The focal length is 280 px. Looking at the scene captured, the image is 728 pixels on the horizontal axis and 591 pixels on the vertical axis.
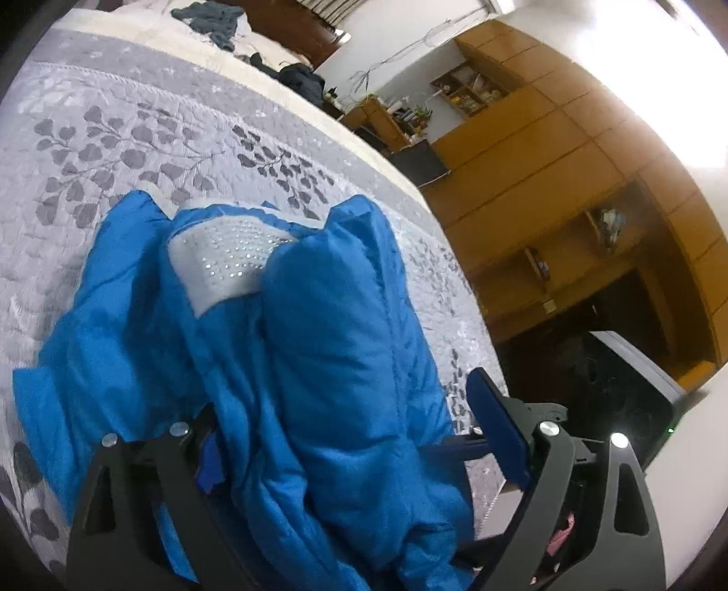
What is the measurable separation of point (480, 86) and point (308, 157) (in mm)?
2999

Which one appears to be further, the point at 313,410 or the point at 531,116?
the point at 531,116

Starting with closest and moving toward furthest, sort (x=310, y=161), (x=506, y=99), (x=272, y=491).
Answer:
(x=272, y=491), (x=310, y=161), (x=506, y=99)

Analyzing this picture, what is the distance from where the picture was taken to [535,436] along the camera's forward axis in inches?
2.78

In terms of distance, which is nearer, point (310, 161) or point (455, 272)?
point (310, 161)

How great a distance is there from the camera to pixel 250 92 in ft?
1.142

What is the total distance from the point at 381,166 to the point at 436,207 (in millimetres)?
1305

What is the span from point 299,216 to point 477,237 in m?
1.651

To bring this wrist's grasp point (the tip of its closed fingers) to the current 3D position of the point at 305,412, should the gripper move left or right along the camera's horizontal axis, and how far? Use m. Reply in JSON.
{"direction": "left", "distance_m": 0.026}

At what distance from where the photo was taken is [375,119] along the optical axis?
2329 mm

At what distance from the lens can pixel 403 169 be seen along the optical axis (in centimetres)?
197.1

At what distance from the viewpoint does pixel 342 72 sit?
83.75 inches

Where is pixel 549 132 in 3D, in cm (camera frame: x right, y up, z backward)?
(128.0, 118.6, -137.8)

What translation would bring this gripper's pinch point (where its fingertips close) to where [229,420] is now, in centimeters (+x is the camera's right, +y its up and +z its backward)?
(-5.3, -1.2, 3.7)

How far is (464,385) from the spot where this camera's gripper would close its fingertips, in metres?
0.390

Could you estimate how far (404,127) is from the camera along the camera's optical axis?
8.026ft

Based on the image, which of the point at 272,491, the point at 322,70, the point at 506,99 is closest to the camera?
the point at 272,491

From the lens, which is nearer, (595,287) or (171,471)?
(171,471)

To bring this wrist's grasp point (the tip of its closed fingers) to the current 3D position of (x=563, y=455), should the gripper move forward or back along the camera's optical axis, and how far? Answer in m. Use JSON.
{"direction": "back", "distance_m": 0.073}

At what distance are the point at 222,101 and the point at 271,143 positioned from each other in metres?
0.107

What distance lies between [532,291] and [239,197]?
6.349 ft

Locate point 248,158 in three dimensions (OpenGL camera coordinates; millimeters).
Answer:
(-140, 171, -282)

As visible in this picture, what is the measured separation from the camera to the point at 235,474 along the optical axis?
9.3 cm

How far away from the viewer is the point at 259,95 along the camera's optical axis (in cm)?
36.7

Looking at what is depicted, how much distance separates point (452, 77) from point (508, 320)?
2.757m

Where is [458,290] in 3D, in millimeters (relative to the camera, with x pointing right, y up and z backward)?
(237, 28, -696)

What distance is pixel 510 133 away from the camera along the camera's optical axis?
1.568m
